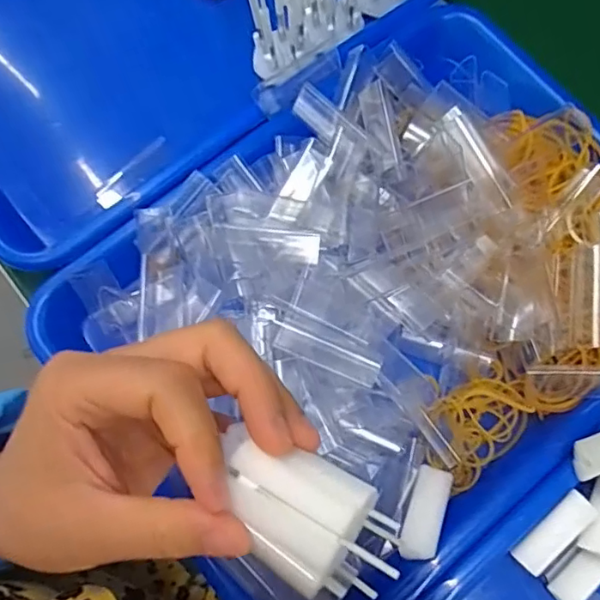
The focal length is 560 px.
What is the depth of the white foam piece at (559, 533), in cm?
27.4
